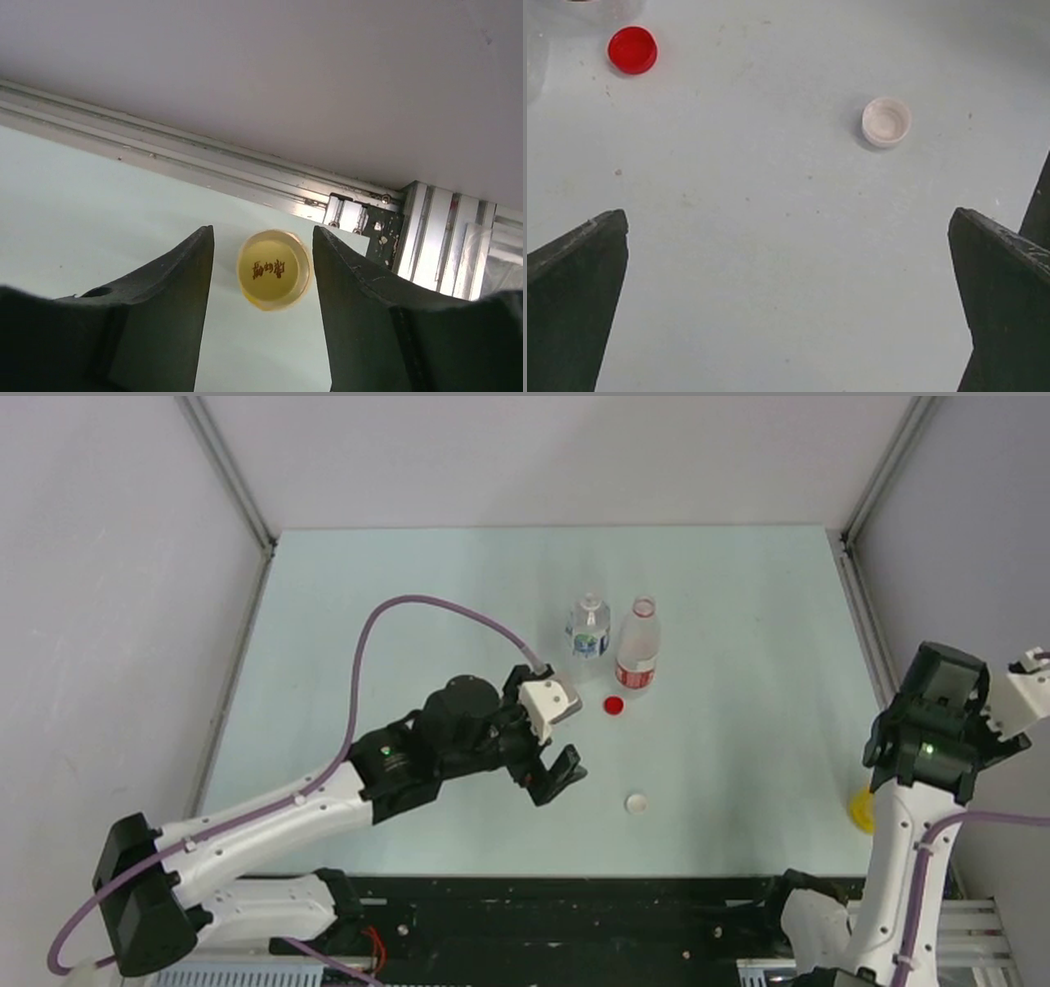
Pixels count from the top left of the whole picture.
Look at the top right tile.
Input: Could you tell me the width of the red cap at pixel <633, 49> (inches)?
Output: 1.3 inches
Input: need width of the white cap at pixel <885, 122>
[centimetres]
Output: 3.2 centimetres
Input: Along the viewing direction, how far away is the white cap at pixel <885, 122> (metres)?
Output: 0.361 metres
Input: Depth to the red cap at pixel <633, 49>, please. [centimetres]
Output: 37.6 centimetres
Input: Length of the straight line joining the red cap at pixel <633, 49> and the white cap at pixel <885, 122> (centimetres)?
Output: 17.8 centimetres
